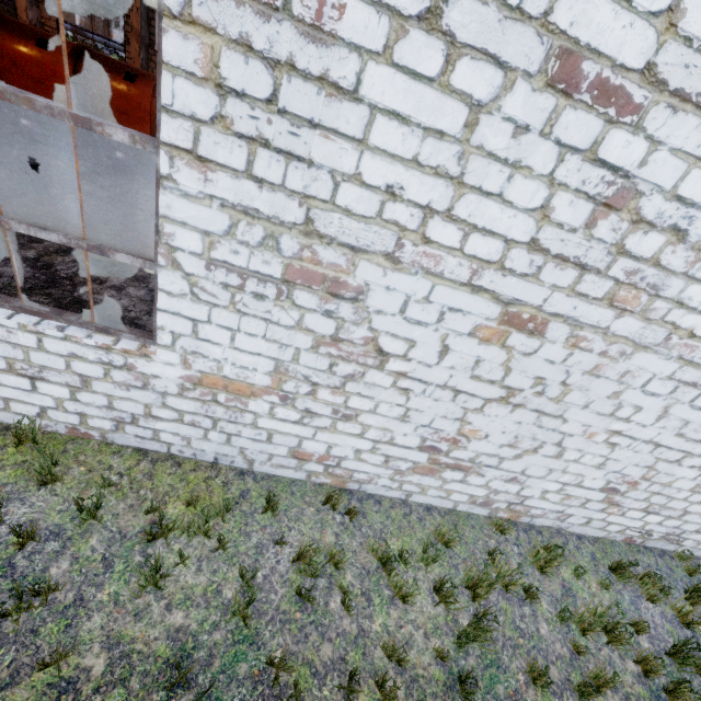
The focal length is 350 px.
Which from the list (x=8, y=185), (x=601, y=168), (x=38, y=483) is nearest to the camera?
(x=601, y=168)

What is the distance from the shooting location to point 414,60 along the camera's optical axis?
2.39 meters

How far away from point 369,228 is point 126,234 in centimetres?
773

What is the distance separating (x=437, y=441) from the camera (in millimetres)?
4805

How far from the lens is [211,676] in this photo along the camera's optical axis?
3.40 m

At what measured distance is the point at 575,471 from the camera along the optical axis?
17.1 ft

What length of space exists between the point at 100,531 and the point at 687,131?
21.9 ft

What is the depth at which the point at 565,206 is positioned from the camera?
2.96 metres

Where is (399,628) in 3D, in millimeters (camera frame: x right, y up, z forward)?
(590, -3361, 4242)

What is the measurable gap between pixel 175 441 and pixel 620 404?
5803 millimetres

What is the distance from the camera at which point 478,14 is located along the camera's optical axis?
2.25 metres

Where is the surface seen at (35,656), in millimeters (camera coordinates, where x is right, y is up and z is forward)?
(-2806, -2728, 3123)

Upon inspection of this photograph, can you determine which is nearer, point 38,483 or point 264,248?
point 264,248

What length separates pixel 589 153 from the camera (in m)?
2.73

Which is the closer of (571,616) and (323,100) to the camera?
(323,100)

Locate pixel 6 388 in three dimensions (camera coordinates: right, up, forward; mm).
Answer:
(-4116, -451, 4188)

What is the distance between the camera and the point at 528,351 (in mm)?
3875

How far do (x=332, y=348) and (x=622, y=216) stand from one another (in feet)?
9.52

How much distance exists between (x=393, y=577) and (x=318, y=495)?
147 cm

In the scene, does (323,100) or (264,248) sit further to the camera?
(264,248)

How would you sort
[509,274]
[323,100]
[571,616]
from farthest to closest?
1. [571,616]
2. [509,274]
3. [323,100]

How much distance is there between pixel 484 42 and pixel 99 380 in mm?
4874

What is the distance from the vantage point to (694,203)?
9.67 ft
